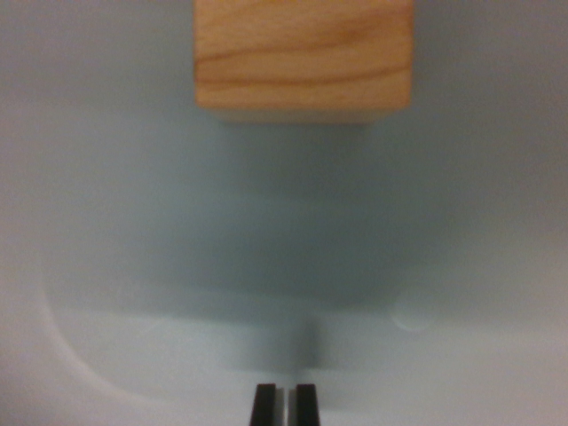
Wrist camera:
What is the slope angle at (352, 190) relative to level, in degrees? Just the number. 0
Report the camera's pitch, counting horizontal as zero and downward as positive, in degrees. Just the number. 83
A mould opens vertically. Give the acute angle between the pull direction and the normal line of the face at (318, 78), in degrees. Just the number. 5
